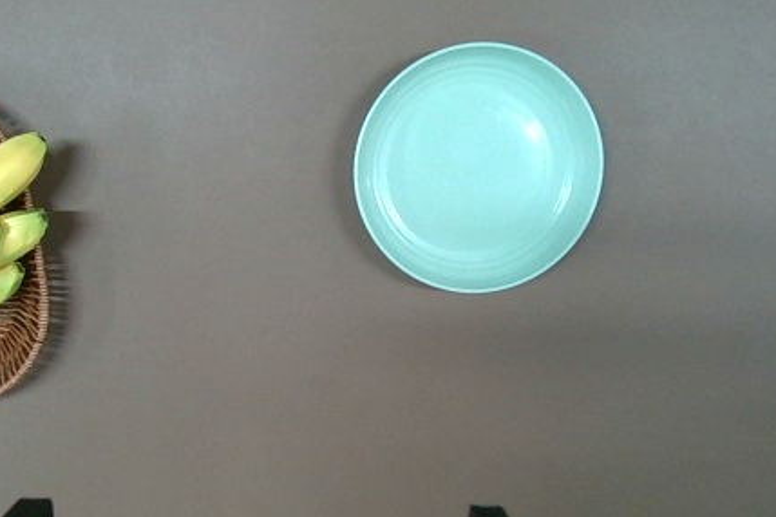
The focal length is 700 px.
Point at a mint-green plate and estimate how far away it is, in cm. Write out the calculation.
Location: (478, 145)
Endpoints: (479, 42), (479, 291)
Size in the image = 291 − 42 = 249 px
Actual size ≈ 19.8 cm
Depth = focal length × actual size ÷ size in the image = 700 × 19.8 ÷ 249 = 55.7 cm
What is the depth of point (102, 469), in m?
0.655
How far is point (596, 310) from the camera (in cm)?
60.2
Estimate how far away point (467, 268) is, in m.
0.587
